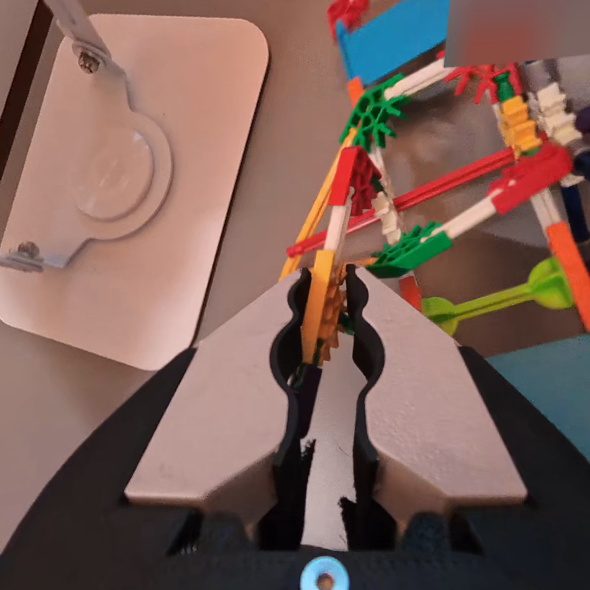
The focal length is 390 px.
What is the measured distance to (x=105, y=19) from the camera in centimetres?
29.7

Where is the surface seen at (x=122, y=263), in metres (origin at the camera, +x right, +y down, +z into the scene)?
(-0.109, -0.019, 0.263)

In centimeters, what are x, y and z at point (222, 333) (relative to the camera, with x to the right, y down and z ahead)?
(-1.8, 1.0, 10.1)

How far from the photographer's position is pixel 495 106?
14.5cm

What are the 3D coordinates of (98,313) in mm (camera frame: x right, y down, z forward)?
(-124, 13, 263)

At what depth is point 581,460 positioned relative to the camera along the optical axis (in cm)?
6.2

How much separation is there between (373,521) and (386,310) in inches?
5.48

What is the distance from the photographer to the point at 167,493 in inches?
2.53

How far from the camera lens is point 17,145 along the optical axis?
0.313 meters

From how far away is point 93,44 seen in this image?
260 millimetres

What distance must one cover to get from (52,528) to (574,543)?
77 mm

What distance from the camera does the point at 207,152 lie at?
0.832ft

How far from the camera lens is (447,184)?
0.538 feet

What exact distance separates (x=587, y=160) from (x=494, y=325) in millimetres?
90

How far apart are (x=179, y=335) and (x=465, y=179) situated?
0.178 meters

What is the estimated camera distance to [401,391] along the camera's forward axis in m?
0.080

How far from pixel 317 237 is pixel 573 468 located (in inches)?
5.85
